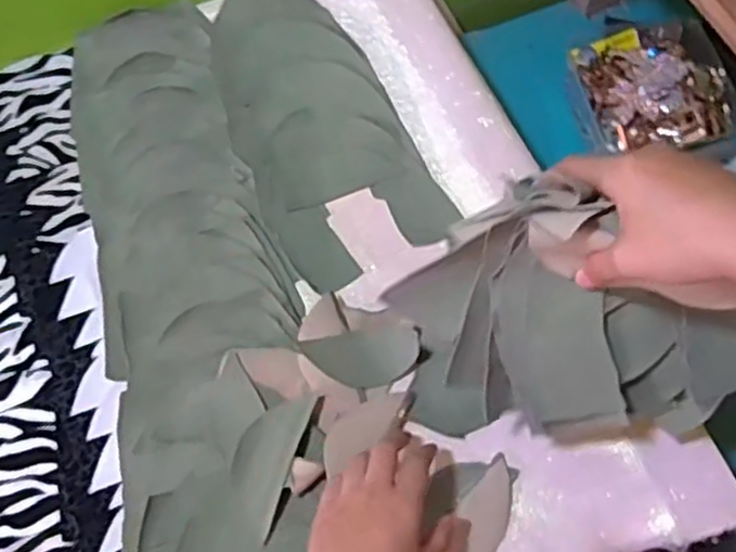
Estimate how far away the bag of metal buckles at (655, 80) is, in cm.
80.3
